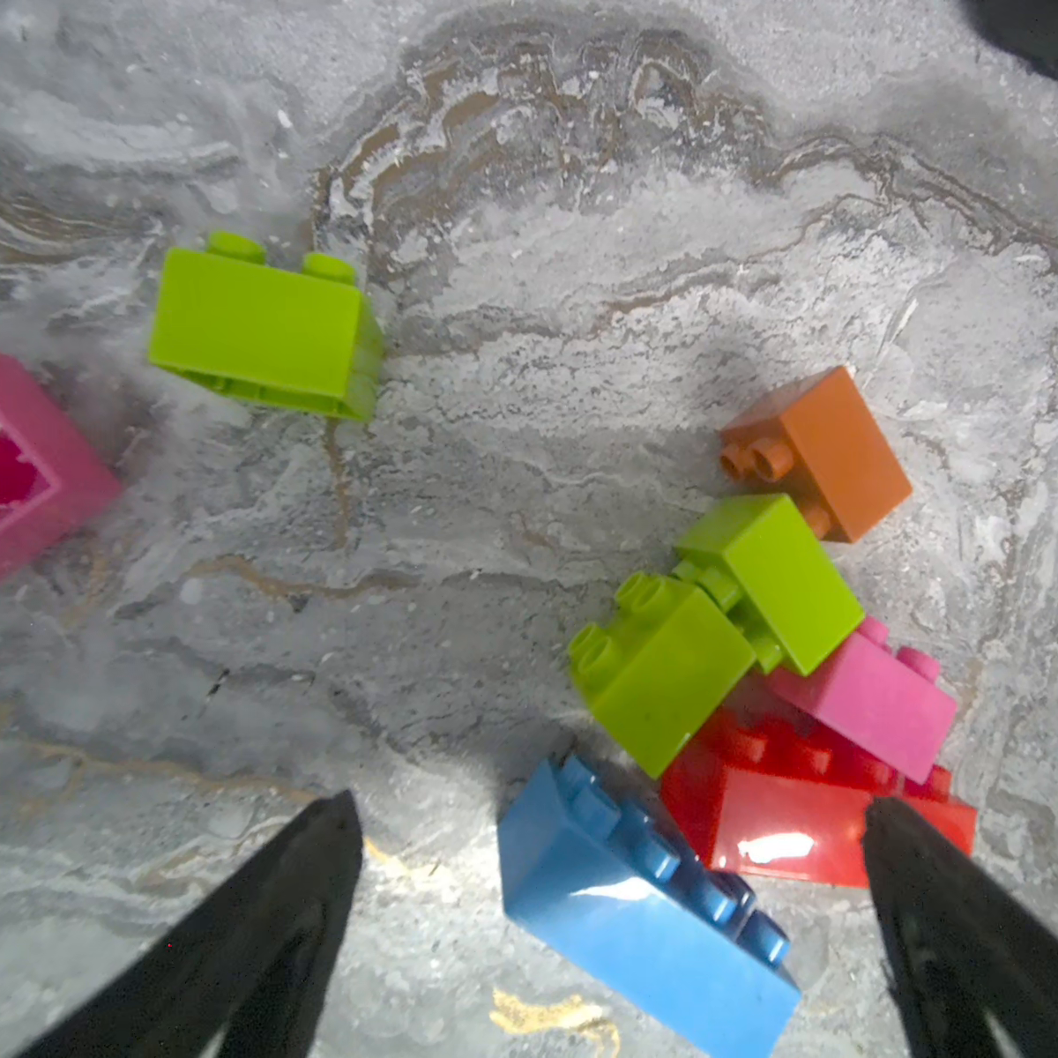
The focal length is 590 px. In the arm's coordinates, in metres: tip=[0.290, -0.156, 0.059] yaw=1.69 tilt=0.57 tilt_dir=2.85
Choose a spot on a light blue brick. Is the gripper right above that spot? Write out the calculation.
Light blue brick: at (637, 908)
Where the gripper would land: (559, 732)
Error right in the image ≈ 0.010 m
Error up in the image ≈ -0.023 m
Image right, in the arm's axes = (cos(yaw), sin(yaw)) = (cos(1.69), sin(1.69)) = (-0.119, 0.993)
Image up, in the arm's axes = (-sin(yaw), cos(yaw)) = (-0.993, -0.119)
Move = error right × image right + error up × image up = 0.010 × (-0.119, 0.993) + (-0.023) × (-0.993, -0.119) = (0.022, 0.013) m
New position = tip + move = (0.290, -0.156) + (0.022, 0.013) = (0.312, -0.143) m
Distance to move = √(0.022² + 0.013²) = 0.026 m
Lined up (within 0.02 m)? 0.026 ≥ 0.02, so no
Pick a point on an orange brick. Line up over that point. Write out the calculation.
Orange brick: at (831, 449)
Where the gripper would land: (559, 732)
Error right in the image ≈ 0.054 m
Error up in the image ≈ 0.062 m
Image right, in the arm's axes = (cos(yaw), sin(yaw)) = (cos(1.69), sin(1.69)) = (-0.119, 0.993)
Image up, in the arm's axes = (-sin(yaw), cos(yaw)) = (-0.993, -0.119)
Move = error right × image right + error up × image up = 0.054 × (-0.119, 0.993) + 0.062 × (-0.993, -0.119) = (-0.068, 0.046) m
New position = tip + move = (0.290, -0.156) + (-0.068, 0.046) = (0.222, -0.110) m
Distance to move = √((-0.068)² + 0.046²) = 0.082 m
Already lined up (within 0.02 m)? 0.082 ≥ 0.02, so no
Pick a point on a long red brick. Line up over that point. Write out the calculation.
Long red brick: at (777, 828)
Where the gripper would land: (559, 732)
Error right in the image ≈ 0.041 m
Error up in the image ≈ -0.013 m
Image right, in the arm's axes = (cos(yaw), sin(yaw)) = (cos(1.69), sin(1.69)) = (-0.119, 0.993)
Image up, in the arm's axes = (-sin(yaw), cos(yaw)) = (-0.993, -0.119)
Move = error right × image right + error up × image up = 0.041 × (-0.119, 0.993) + (-0.013) × (-0.993, -0.119) = (0.008, 0.042) m
New position = tip + move = (0.290, -0.156) + (0.008, 0.042) = (0.298, -0.114) m
Distance to move = √(0.008² + 0.042²) = 0.043 m
Already lined up (within 0.02 m)? 0.043 ≥ 0.02, so no
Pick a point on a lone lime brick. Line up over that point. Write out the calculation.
Lone lime brick: at (263, 331)
Where the gripper would land: (559, 732)
Error right in the image ≈ -0.057 m
Error up in the image ≈ 0.079 m
Image right, in the arm's axes = (cos(yaw), sin(yaw)) = (cos(1.69), sin(1.69)) = (-0.119, 0.993)
Image up, in the arm's axes = (-sin(yaw), cos(yaw)) = (-0.993, -0.119)
Move = error right × image right + error up × image up = -0.057 × (-0.119, 0.993) + 0.079 × (-0.993, -0.119) = (-0.072, -0.066) m
New position = tip + move = (0.290, -0.156) + (-0.072, -0.066) = (0.218, -0.222) m
Distance to move = √((-0.072)² + (-0.066)²) = 0.098 m
Already lined up (within 0.02 m)? 0.098 ≥ 0.02, so no
